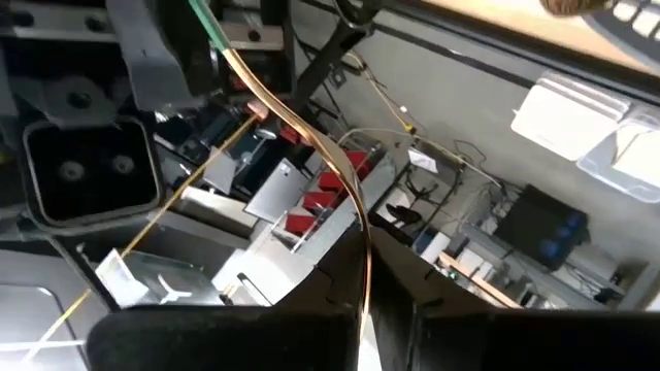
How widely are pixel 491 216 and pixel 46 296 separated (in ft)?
12.66

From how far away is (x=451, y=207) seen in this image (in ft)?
12.11

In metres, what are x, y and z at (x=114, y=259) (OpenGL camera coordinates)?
(-2.037, -0.656, -3.089)

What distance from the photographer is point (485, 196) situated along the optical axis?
3.23 metres

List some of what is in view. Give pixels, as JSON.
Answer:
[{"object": "teal handle", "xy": [204, 21]}, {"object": "gold blade", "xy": [318, 141]}]

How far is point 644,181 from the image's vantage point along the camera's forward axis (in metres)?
1.36

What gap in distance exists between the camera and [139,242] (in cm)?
360.3

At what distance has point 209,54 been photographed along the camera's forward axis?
13.5cm

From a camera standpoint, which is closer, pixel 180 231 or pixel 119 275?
pixel 119 275

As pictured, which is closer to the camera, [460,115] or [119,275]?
[460,115]

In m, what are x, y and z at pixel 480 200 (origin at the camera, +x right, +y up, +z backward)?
(1.437, -0.111, -3.248)

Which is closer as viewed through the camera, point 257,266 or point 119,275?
point 119,275

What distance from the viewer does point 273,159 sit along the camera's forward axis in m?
4.46

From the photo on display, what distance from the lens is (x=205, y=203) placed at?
4.10 metres

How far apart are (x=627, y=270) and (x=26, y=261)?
4.99 metres

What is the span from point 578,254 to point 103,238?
4532mm

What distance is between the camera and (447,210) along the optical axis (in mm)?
3699

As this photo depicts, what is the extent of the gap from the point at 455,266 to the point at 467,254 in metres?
0.27
